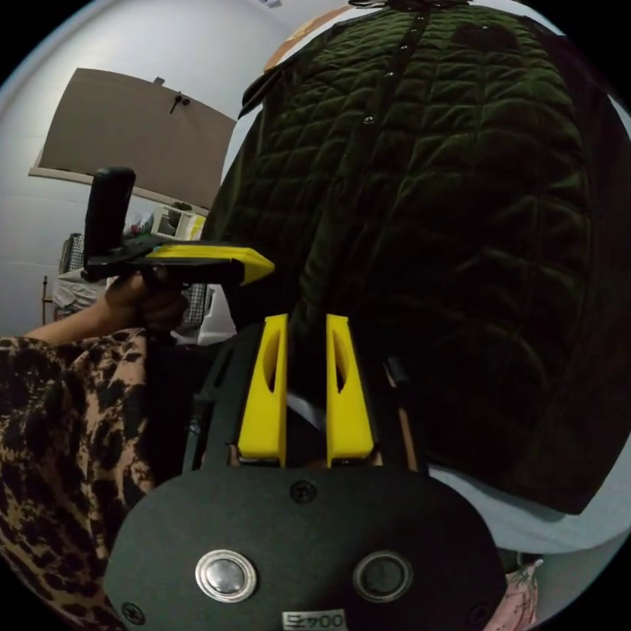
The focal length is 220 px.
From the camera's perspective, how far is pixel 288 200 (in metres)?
0.235

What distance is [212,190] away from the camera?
5.392ft

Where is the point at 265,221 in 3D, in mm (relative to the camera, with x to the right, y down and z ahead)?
(-63, -121, 258)

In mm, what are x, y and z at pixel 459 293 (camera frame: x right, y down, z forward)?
(92, -15, 120)

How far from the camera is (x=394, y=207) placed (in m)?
0.153

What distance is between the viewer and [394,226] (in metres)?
0.152

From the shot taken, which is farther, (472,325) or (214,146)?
(214,146)

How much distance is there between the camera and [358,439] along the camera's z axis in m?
0.061

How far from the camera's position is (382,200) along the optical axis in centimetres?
16.0

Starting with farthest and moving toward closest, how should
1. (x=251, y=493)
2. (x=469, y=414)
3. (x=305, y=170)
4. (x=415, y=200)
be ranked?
(x=305, y=170) → (x=415, y=200) → (x=469, y=414) → (x=251, y=493)

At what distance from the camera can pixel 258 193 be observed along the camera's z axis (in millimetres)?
280

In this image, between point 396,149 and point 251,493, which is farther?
point 396,149

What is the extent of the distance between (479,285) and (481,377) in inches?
2.23

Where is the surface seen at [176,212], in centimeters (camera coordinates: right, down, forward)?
(-107.4, -82.2, 138.1)

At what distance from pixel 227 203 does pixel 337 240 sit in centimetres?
27.6

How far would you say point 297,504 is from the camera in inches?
1.53

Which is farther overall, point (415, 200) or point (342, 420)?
point (415, 200)

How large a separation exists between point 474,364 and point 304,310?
5.71 inches

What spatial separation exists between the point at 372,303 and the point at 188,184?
2.079 metres

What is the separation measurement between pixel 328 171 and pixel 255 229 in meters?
0.123

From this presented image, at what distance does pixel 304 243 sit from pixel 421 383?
0.536 ft

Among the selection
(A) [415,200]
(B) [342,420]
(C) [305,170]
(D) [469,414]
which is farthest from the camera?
(C) [305,170]

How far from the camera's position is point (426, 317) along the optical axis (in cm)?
13.3
